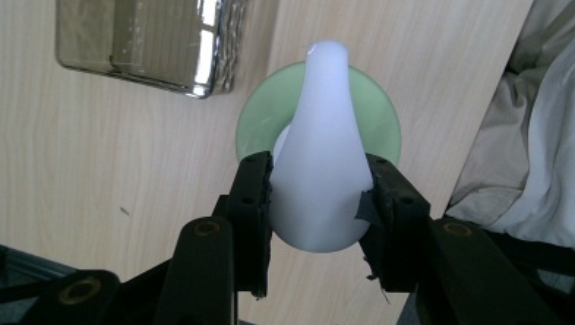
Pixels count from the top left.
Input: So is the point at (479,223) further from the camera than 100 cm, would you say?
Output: No
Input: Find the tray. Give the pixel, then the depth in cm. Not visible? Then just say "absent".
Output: (151,37), 35.4 cm
